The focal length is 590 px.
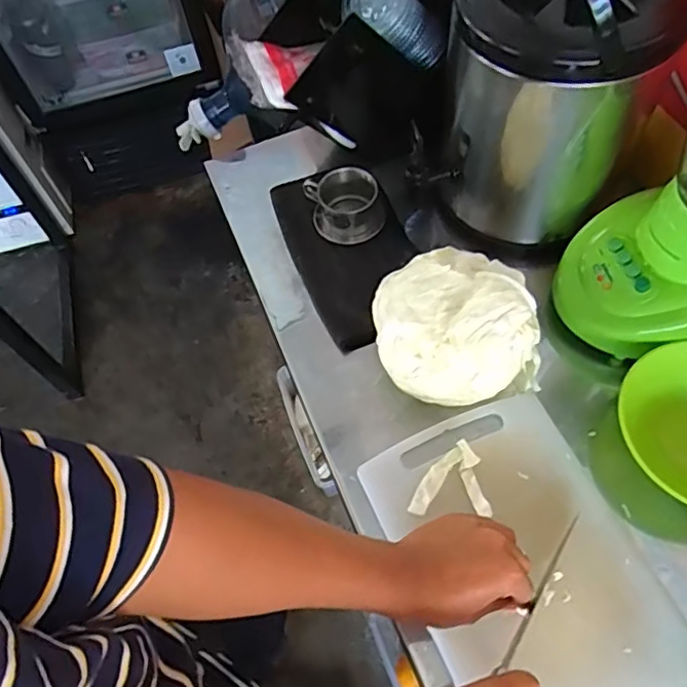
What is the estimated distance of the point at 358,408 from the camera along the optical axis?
64.6 cm

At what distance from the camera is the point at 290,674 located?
1.184 meters

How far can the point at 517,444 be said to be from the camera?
0.611 meters

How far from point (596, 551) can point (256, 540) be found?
1.125ft

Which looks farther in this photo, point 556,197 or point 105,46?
point 105,46

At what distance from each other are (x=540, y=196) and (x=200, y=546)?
54.3 cm

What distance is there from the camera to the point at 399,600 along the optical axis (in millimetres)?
446

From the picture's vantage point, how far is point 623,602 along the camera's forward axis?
533mm

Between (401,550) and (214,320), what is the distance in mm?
1256

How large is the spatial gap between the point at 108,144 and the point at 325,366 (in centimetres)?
131.9

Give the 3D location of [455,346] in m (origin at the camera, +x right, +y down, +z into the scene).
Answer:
(0.107, 0.003, 0.569)

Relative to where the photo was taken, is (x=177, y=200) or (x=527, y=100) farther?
(x=177, y=200)

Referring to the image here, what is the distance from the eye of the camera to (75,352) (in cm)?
163.7

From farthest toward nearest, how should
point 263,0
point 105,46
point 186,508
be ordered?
1. point 105,46
2. point 263,0
3. point 186,508

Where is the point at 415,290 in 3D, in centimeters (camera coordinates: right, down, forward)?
(7.4, -5.5, 60.9)

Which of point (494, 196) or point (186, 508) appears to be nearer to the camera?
point (186, 508)

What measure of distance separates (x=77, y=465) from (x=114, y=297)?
148.2cm

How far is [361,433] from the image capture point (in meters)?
0.630

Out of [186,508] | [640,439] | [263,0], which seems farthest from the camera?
[263,0]

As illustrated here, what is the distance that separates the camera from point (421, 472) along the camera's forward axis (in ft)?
1.964

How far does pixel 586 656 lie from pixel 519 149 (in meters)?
0.506

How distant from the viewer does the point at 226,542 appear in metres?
0.365

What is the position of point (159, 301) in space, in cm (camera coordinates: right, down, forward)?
(-51.8, -11.9, 165.9)
